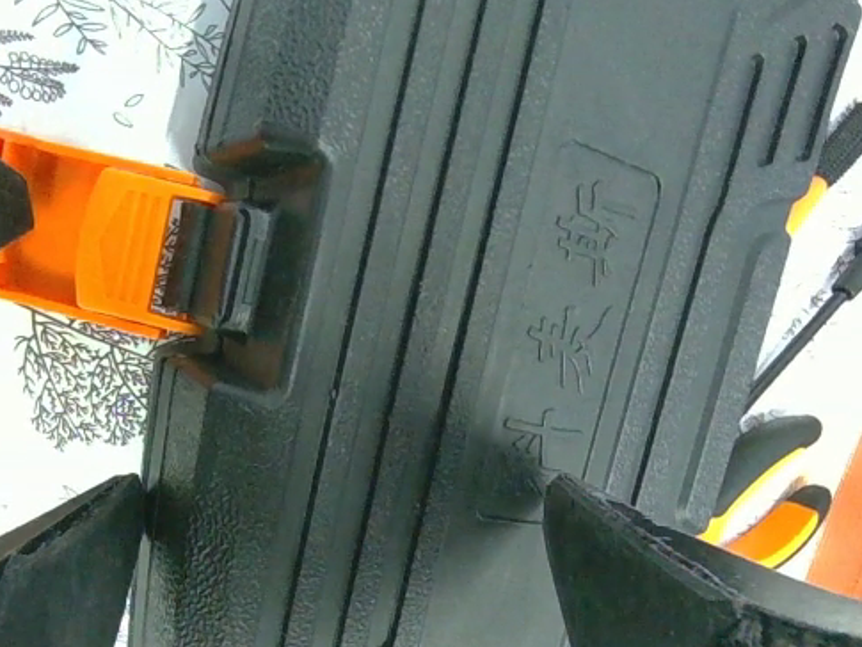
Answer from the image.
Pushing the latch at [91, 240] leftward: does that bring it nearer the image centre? No.
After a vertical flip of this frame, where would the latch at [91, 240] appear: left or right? Left.
